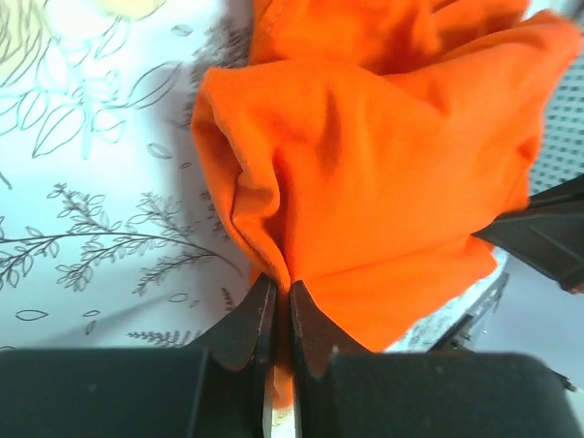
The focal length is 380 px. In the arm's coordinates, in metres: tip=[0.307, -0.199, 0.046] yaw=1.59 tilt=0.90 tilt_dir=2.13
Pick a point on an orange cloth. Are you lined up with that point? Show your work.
Orange cloth: at (376, 135)
Spot straight below the gripper: (234, 257)
Gap right in the image: about 0.039 m
Gap up in the image: about 0.053 m
Image right, in the arm's axes = (cos(yaw), sin(yaw)) = (cos(1.59), sin(1.59)) = (-0.019, 1.000)
Image up, in the arm's axes = (-sin(yaw), cos(yaw)) = (-1.000, -0.019)
Move = gap right * image right + gap up * image up = 0.039 * (-0.019, 1.000) + 0.053 * (-1.000, -0.019) = (-0.054, 0.038) m
Goal = tip + move = (0.307, -0.199) + (-0.054, 0.038) = (0.253, -0.161) m
Distance to move = sqrt((-0.054)^2 + 0.038^2) = 0.066 m
Lined up (within 0.02 m)? 0.066 >= 0.02, so no
